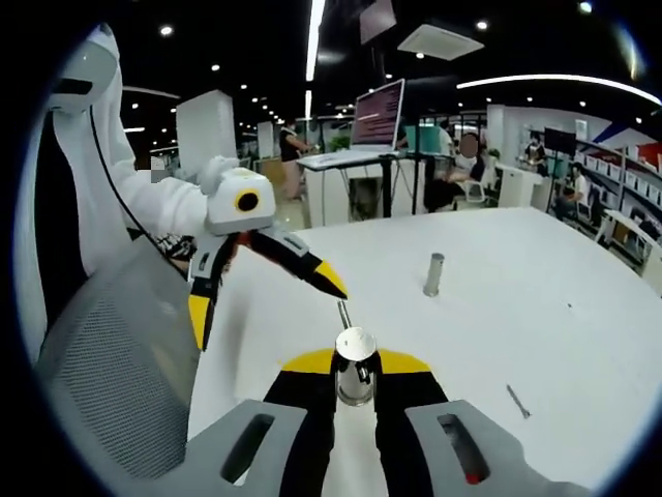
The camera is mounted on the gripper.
**Question:** Looking at this photo, what's the depth of the pin at <356, 364>? No need to be exact. Write numbers in words.
**Answer:** Ten centimetres.

**Question:** For the log: distance between the pin at <356, 364> and the spot at <520, 299>? No need to be exact. Write numbers in words.
**Answer:** Thirty-four centimetres.

**Question:** How far apart, point to point, are the spot at <215, 243> and the spot at <273, 269>? No need to be exact. Write numbers in words.
**Answer:** Twenty centimetres.

**Question:** What depth does the camera see the spot at <385, 229> at? No need to be exact. Write numbers in words.
**Answer:** Fifty-four centimetres.

